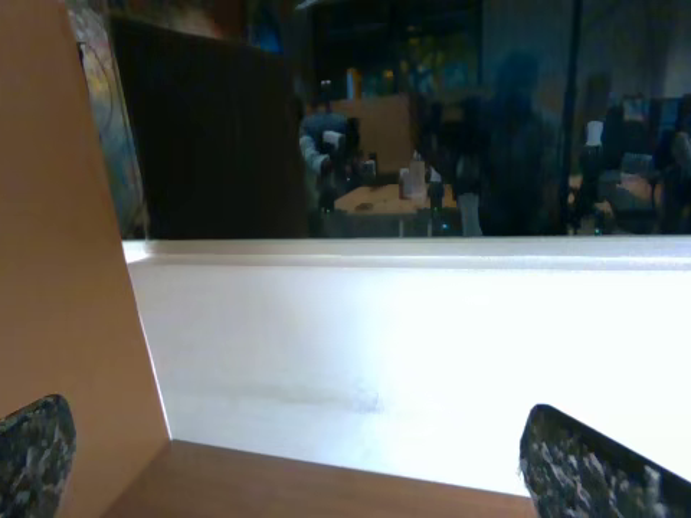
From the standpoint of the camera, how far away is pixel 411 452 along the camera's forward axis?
747 mm

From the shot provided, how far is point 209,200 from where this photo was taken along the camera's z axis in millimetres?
848

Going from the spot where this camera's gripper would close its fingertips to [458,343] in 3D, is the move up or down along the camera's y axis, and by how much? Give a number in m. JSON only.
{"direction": "down", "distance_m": 0.085}

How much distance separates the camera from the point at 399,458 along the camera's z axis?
0.756 metres

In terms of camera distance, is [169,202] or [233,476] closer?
[233,476]

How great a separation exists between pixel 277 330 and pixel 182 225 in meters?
0.281

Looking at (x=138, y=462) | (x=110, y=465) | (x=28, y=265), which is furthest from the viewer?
(x=138, y=462)

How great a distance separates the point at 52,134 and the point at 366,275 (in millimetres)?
484

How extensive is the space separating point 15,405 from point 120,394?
195mm

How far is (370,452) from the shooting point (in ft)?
2.517

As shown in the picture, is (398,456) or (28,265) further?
(398,456)

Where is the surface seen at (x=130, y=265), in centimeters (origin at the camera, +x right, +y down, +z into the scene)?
(-37.0, 1.1, 77.4)

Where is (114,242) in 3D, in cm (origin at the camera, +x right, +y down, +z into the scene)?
(-37.9, -2.7, 73.6)

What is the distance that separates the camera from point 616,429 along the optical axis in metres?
0.653

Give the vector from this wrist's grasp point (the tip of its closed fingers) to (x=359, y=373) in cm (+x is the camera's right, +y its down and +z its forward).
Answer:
(2.9, 14.3, 63.2)

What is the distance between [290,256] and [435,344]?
0.248 m

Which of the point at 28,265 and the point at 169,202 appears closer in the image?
the point at 28,265

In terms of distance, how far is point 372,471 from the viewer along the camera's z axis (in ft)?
2.554

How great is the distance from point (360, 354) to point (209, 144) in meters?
0.472

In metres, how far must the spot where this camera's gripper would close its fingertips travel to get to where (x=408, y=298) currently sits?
0.584

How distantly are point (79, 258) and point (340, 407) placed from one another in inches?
18.34

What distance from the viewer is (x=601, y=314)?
0.613 m

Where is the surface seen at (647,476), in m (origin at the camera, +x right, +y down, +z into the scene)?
(0.043, 0.031, 0.069)

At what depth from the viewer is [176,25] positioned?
0.853m

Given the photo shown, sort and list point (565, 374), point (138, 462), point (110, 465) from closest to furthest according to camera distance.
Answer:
point (565, 374) → point (110, 465) → point (138, 462)

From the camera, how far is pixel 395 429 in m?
0.742

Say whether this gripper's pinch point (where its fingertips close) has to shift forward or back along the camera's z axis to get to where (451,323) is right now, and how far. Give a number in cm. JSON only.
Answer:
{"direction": "forward", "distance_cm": 57.0}
